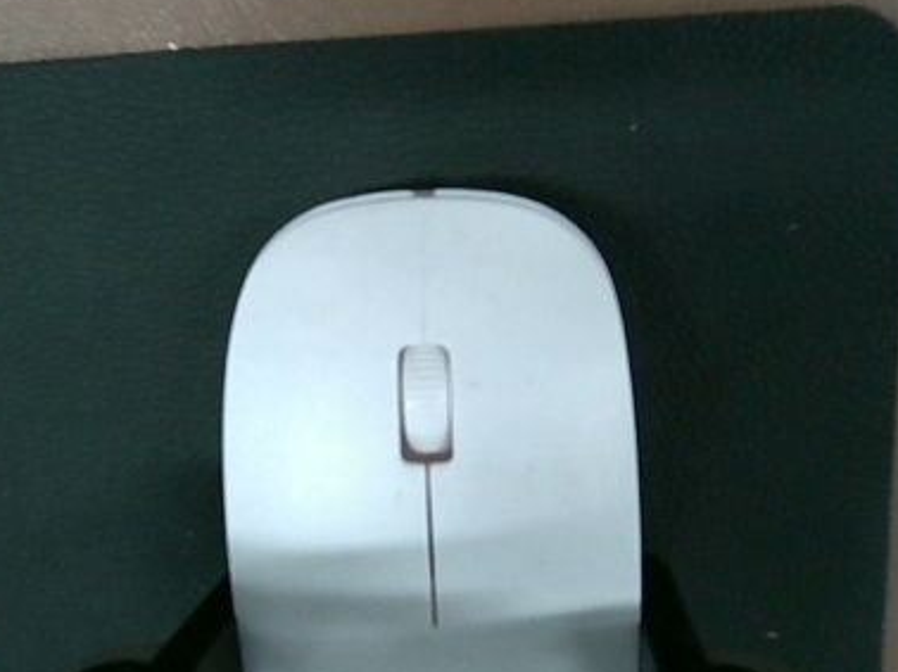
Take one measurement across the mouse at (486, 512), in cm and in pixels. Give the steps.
Physical size ≈ 6.0 cm
Edge pixels: (226, 512), (637, 512)
Size in pixels = 637 − 226 = 411 px
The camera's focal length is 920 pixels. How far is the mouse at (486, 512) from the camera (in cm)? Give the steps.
Depth = focal length × physical size / size in pixels = 920 × 6.0 / 411 = 13.4 cm
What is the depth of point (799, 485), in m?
0.160
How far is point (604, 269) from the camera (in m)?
0.136
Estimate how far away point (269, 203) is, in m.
0.146
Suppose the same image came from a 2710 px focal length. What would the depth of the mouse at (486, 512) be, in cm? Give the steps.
Depth = focal length × physical size / size in pixels = 2710 × 6.0 / 411 = 39.6 cm
